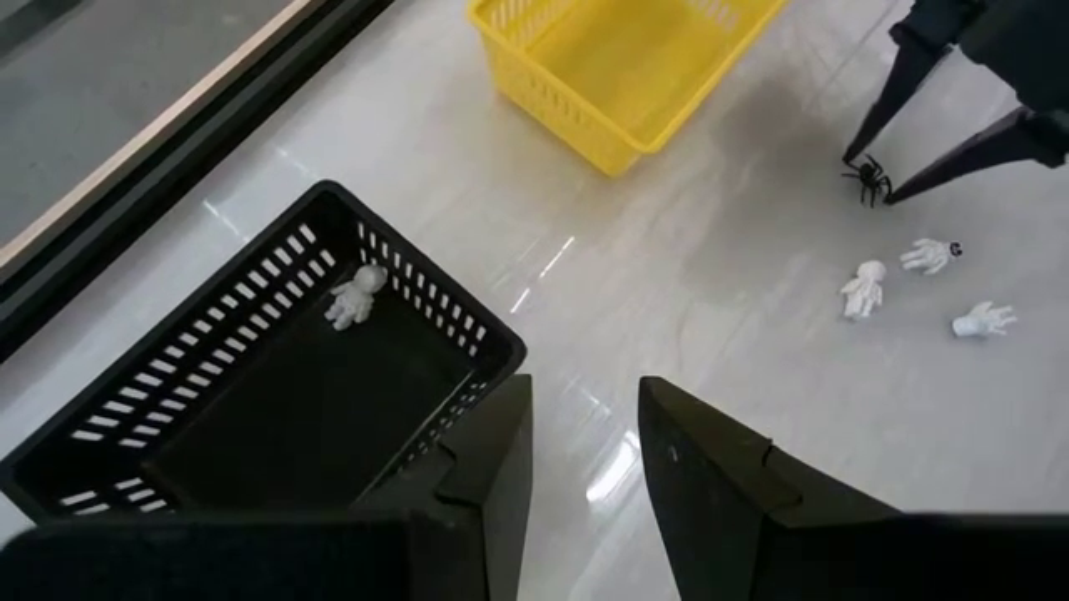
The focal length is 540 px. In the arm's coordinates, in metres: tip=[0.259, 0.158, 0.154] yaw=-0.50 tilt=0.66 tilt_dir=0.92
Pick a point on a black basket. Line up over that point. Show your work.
Black basket: at (268, 384)
Spot straight below the gripper: (523, 445)
Error right in the image ≈ -0.119 m
Error up in the image ≈ 0.025 m
Image right, in the arm's axes = (cos(yaw), sin(yaw)) = (cos(-0.50), sin(-0.50)) = (0.878, -0.479)
Image up, in the arm's axes = (-sin(yaw), cos(yaw)) = (0.479, 0.878)
Move = error right * image right + error up * image up = -0.119 * (0.878, -0.479) + 0.025 * (0.479, 0.878) = (-0.093, 0.079) m
New position = tip + move = (0.259, 0.158) + (-0.093, 0.079) = (0.166, 0.237) m
Length of the move = sqrt((-0.093)^2 + 0.079^2) = 0.122 m
Already lined up (within 0.02 m)? 0.122 >= 0.02, so no
